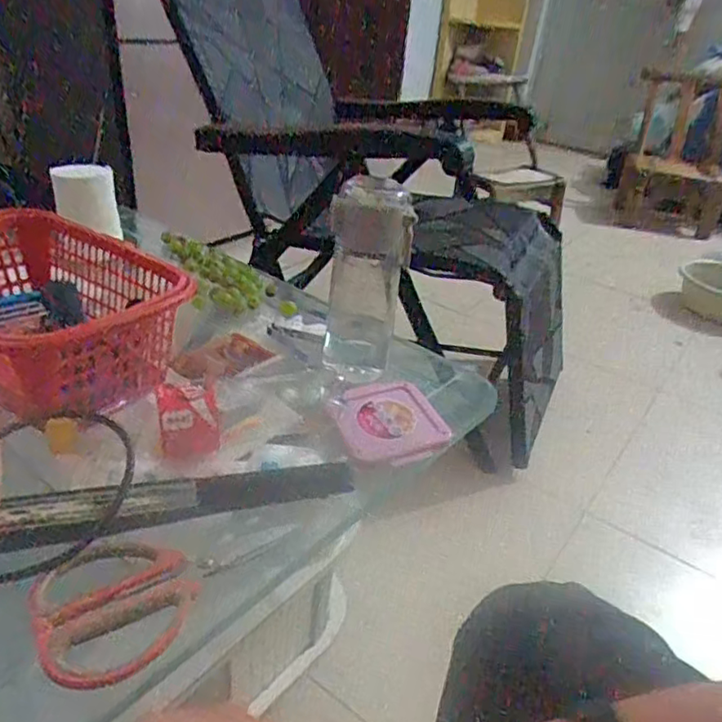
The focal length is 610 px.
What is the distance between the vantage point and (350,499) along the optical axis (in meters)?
0.52

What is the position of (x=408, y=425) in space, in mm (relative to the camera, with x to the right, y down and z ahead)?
(46, 63, 589)

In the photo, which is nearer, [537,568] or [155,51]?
[155,51]

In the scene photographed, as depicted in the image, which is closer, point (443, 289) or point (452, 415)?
point (452, 415)

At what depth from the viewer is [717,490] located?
131.7 cm

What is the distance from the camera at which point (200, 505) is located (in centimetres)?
47.2

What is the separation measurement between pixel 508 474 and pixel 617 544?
0.25 metres

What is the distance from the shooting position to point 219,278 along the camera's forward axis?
2.714ft

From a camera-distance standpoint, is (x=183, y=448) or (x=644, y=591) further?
(x=644, y=591)

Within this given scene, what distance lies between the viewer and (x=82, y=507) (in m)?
0.44

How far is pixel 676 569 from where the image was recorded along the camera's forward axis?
1.18m

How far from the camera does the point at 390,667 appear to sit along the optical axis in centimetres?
89.5

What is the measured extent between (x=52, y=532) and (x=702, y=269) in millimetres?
2451

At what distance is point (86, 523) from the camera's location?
0.44 m

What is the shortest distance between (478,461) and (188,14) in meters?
0.99

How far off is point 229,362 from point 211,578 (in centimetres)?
26.6

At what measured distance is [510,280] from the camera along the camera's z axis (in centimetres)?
116.3

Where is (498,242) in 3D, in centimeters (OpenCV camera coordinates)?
(29.0, -24.9, 127.7)

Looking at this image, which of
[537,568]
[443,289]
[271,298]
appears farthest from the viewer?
[443,289]

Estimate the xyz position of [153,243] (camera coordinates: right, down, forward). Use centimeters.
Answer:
(-31.1, -17.6, 91.0)

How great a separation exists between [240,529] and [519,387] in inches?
35.54

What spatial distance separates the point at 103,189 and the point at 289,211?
1.318 feet

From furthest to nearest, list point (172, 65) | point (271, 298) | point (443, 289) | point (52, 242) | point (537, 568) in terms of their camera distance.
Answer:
point (443, 289), point (537, 568), point (172, 65), point (271, 298), point (52, 242)
